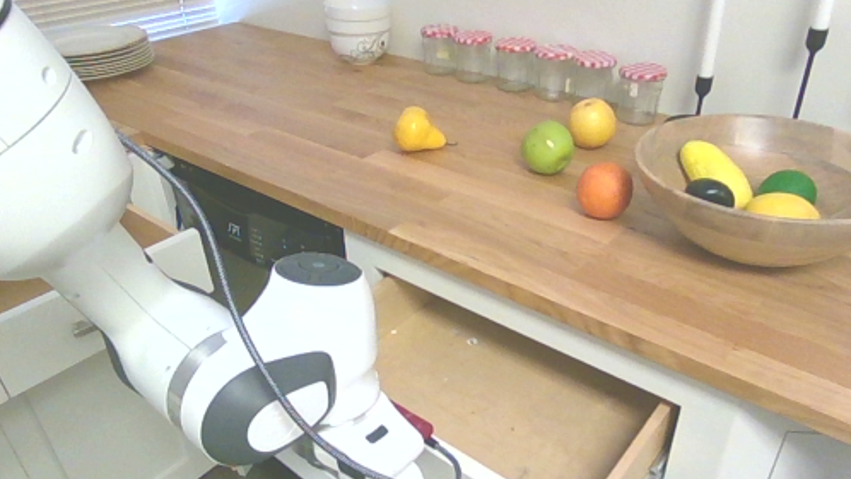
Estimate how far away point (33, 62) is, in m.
0.30
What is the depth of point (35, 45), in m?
0.31
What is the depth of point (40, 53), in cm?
30.7
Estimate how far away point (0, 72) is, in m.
0.28
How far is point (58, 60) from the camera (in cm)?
32.4
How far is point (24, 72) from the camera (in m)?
0.29
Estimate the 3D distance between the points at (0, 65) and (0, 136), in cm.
3.0
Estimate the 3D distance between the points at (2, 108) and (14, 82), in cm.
1.3
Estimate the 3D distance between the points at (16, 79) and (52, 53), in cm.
3.5
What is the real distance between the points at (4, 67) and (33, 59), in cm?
1.8
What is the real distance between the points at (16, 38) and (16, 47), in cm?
0.5
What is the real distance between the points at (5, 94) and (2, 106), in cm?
0.6
